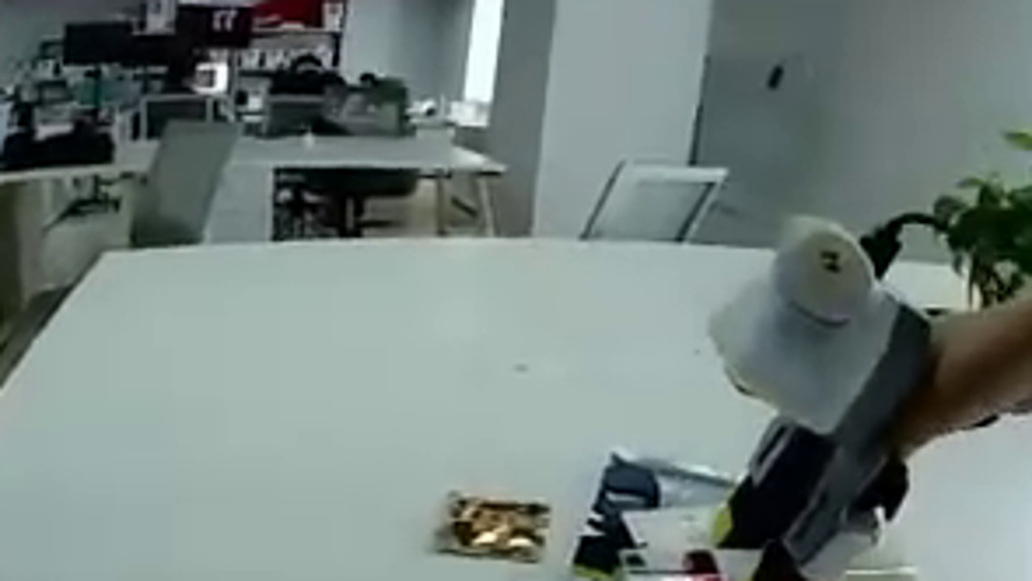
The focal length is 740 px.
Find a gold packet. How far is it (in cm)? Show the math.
Position in the image: (488, 526)
Edge pixels: (444, 521), (544, 534)
Size in pixels = √((544 - 444)² + (534 - 521)²) = 101 px
Actual size ≈ 6.1 cm
Depth = focal length × actual size / size in pixels = 740 × 6.1 / 101 = 44.7 cm
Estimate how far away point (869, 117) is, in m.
3.046
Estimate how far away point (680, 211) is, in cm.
159.8
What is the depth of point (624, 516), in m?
0.441
